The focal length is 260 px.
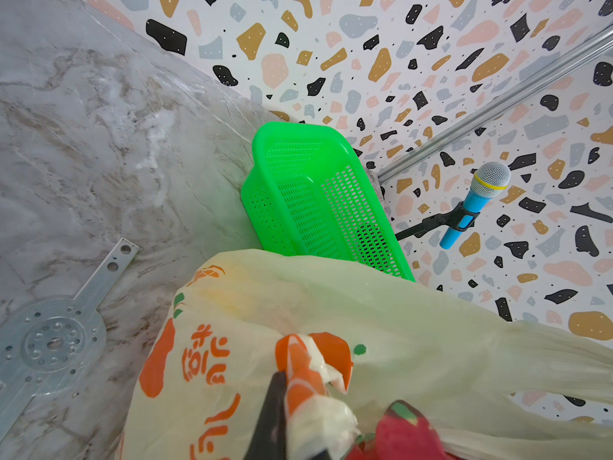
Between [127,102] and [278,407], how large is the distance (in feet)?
1.23

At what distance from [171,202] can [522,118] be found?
0.80 metres

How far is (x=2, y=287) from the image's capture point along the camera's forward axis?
18.2 centimetres

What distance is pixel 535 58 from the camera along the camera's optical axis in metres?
0.60

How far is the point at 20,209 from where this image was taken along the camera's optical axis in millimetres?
205

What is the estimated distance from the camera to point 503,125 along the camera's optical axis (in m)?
0.69

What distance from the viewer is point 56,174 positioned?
0.764 ft

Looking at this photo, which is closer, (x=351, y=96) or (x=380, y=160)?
(x=351, y=96)

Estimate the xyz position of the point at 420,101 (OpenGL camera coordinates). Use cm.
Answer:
(26.3, 27.8, -63.4)

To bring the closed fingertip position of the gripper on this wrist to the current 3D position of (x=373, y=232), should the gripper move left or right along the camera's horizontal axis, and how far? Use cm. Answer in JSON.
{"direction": "right", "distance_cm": 13.2}

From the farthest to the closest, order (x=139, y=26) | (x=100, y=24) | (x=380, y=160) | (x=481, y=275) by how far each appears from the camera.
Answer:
(x=380, y=160), (x=481, y=275), (x=139, y=26), (x=100, y=24)

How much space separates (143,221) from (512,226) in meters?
0.78

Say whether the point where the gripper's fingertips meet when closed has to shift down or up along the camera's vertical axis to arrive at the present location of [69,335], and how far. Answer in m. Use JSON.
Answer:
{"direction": "down", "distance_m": 0.026}

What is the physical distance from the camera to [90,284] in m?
0.22

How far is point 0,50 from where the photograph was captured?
23.7 centimetres

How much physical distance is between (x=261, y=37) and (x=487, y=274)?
702 mm

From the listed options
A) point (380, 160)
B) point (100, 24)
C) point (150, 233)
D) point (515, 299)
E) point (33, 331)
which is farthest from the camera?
point (380, 160)

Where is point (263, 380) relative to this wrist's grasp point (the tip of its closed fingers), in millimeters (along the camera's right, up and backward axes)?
(-13, -8, -20)

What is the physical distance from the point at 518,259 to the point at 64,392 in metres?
0.83

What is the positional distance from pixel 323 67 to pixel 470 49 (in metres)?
0.29

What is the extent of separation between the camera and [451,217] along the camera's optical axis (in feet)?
1.71

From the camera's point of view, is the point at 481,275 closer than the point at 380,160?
Yes

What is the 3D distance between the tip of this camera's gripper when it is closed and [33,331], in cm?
22.5

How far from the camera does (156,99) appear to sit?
0.34 meters

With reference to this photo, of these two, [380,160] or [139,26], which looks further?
[380,160]

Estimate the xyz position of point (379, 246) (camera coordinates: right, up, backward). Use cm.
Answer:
(13.9, -3.2, -50.6)

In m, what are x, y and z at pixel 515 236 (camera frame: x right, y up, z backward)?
(0.498, -0.016, -0.650)
